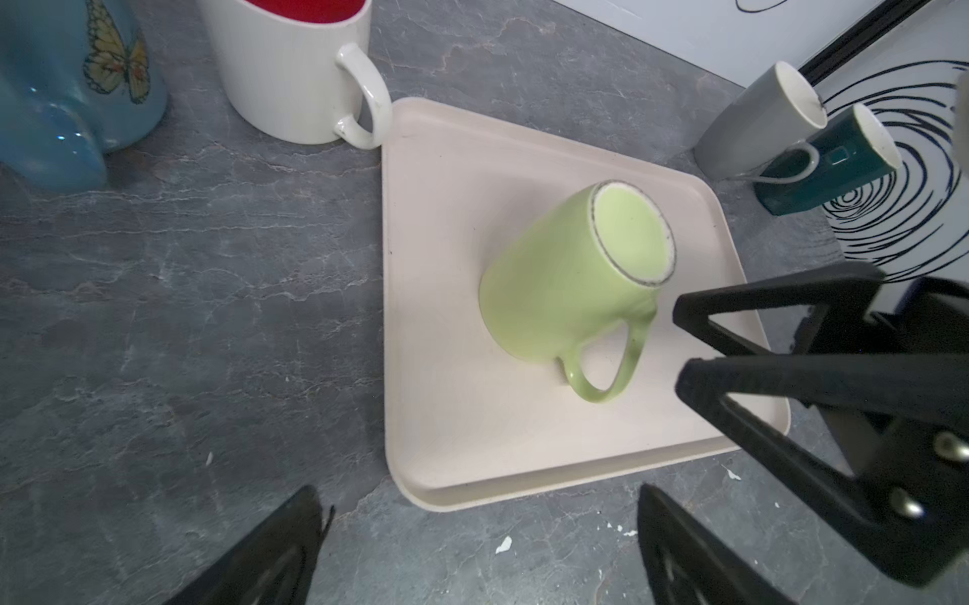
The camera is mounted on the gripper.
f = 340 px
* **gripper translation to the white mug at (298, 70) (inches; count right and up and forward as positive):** -4, +4, +6
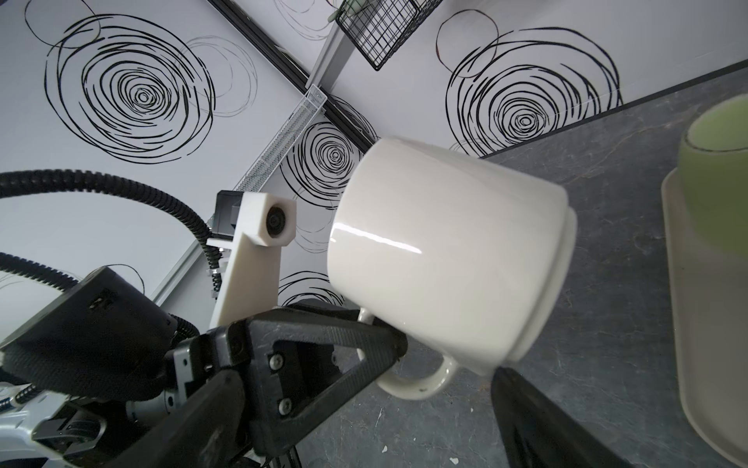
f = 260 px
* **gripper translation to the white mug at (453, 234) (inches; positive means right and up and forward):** +1, +2, +1
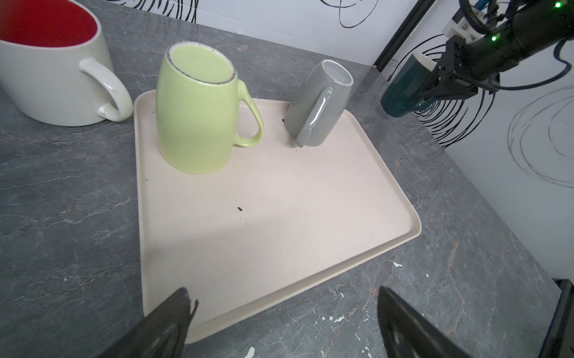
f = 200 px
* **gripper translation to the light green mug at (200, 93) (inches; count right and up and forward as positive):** -3, +3, +5
